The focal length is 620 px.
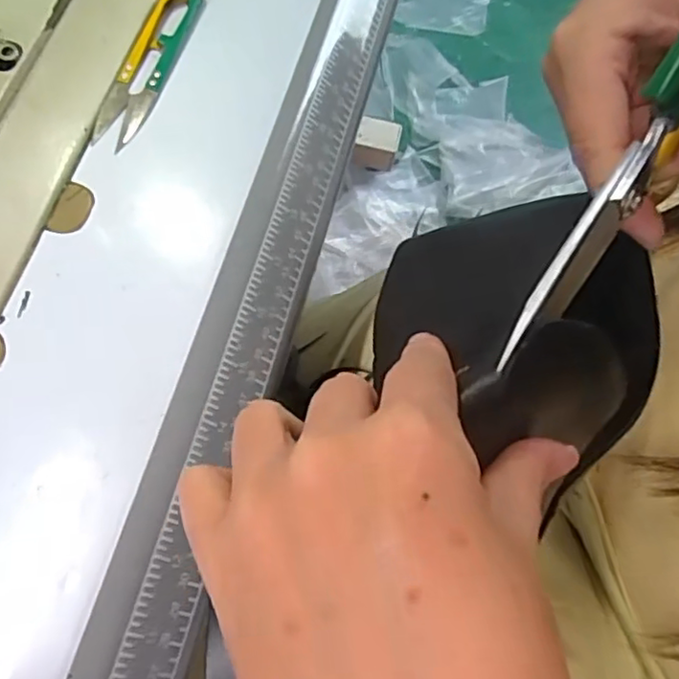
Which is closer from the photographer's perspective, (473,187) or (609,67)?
(609,67)

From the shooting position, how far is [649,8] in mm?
208

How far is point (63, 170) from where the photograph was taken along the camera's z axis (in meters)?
0.258

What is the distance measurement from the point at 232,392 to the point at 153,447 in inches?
1.54

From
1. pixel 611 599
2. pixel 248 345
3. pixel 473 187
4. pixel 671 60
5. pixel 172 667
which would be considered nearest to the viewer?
pixel 671 60

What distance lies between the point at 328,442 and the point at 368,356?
25.0cm

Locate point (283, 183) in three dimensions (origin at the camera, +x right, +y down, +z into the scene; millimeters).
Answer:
(-26, -72, 276)

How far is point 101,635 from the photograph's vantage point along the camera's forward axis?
20.8cm

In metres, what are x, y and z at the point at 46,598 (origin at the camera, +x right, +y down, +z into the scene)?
(-0.101, 0.088, 0.208)

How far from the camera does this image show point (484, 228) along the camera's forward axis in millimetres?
271

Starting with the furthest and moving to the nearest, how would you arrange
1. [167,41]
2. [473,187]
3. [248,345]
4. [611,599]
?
[473,187], [611,599], [167,41], [248,345]

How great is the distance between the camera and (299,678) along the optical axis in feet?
0.438

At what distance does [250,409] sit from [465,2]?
1.396 metres

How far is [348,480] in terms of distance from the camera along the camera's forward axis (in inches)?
5.50

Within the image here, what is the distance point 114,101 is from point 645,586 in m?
0.316

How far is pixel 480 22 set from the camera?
1317 millimetres

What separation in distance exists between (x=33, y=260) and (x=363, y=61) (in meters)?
0.197

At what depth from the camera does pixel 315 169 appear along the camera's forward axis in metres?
0.290

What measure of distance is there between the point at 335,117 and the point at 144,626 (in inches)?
9.28

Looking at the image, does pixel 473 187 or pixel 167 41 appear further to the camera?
pixel 473 187

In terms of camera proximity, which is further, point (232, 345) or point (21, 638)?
point (232, 345)

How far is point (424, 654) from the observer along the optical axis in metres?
0.127

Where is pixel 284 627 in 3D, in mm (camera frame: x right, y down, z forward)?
(-13, 60, 137)
